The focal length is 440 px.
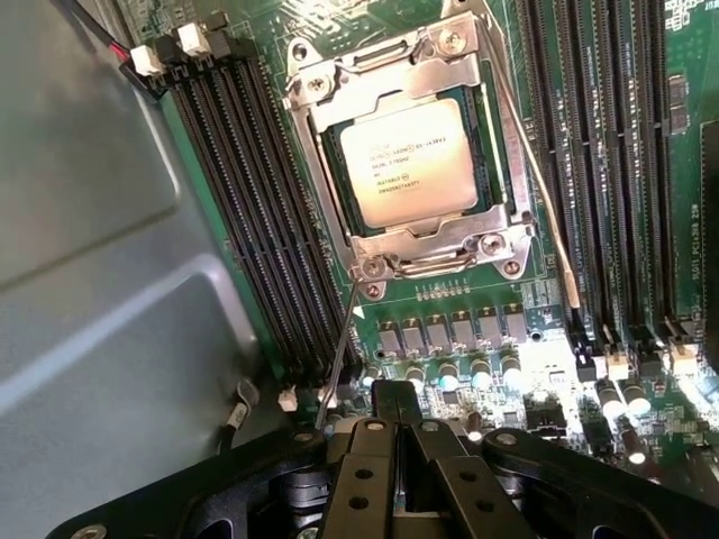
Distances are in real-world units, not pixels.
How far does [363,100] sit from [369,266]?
0.062 metres

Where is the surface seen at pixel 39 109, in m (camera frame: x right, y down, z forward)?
(-0.094, -0.049, 0.129)

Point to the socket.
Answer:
(444, 240)

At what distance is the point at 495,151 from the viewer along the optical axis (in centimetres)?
14.9

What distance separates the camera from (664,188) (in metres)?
0.142

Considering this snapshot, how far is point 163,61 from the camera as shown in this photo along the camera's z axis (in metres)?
0.148

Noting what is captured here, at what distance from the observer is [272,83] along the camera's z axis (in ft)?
0.527

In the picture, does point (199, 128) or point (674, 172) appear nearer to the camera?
point (674, 172)

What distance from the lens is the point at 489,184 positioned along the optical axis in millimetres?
154

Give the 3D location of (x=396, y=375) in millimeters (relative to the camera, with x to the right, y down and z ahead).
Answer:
(17, 46, 201)

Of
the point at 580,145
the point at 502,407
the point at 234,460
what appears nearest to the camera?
the point at 234,460

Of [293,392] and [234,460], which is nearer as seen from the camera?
[234,460]

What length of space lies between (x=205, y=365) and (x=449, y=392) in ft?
0.350

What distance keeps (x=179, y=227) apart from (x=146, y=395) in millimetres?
66

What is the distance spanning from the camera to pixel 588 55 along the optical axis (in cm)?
13.3

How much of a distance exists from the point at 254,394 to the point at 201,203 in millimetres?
89

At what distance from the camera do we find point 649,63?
0.130 metres

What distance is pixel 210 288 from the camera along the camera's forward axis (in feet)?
0.626
